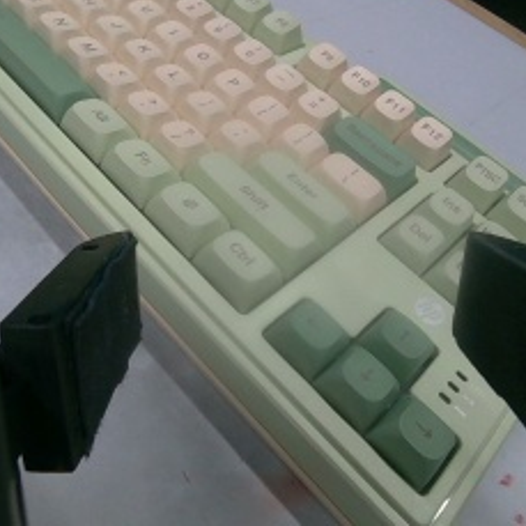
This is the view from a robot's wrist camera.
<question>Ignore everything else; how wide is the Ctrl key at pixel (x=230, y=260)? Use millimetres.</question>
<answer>22 mm</answer>
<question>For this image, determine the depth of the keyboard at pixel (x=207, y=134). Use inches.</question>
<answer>7.1 in</answer>
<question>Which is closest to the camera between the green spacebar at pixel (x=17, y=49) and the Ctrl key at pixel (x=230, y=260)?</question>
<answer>the Ctrl key</answer>
